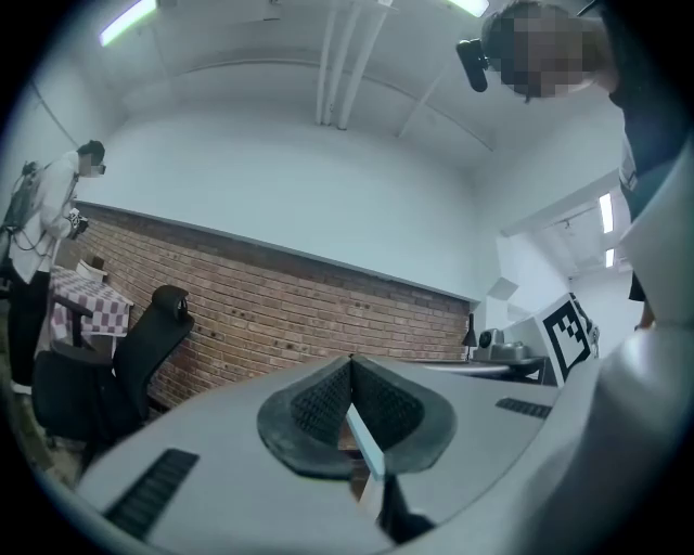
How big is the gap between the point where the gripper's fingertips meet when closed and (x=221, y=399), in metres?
0.09

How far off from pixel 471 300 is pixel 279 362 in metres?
1.62

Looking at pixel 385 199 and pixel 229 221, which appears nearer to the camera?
pixel 229 221

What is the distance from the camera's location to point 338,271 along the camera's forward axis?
112.9 cm

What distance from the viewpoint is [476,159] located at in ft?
4.82

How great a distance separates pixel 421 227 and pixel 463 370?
4.373 feet

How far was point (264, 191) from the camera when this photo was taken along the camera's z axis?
38.27 inches

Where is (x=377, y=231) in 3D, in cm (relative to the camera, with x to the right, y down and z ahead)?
(20.6, -31.2, 112.2)

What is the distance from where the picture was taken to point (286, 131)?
112.9cm

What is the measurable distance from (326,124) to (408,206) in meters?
1.14

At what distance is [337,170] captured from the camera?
3.788ft

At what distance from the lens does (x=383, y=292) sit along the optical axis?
118.2 centimetres

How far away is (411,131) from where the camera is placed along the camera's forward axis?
56.48 inches

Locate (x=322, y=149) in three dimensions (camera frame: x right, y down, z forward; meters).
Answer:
(-0.219, -1.070, 1.173)

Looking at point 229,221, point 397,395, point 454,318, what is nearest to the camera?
point 397,395

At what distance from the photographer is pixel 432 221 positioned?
1.29 meters

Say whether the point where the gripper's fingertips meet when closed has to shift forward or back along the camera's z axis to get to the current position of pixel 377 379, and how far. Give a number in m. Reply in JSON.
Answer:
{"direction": "back", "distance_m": 0.028}

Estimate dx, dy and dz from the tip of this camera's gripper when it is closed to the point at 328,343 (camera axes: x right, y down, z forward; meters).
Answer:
(-0.141, 0.384, 0.898)

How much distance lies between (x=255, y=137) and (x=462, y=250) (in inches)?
82.80

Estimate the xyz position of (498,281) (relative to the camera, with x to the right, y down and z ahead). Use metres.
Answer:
(1.305, 0.051, 1.136)

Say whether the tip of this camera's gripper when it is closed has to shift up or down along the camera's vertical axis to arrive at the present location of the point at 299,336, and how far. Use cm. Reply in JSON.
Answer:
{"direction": "down", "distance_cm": 33.2}

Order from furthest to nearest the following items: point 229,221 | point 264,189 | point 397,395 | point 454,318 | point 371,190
point 454,318, point 371,190, point 264,189, point 229,221, point 397,395

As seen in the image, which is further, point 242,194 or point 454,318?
point 454,318

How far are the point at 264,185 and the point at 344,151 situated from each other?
755 millimetres

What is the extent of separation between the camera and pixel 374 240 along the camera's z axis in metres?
1.10

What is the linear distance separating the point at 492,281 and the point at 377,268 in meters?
1.09
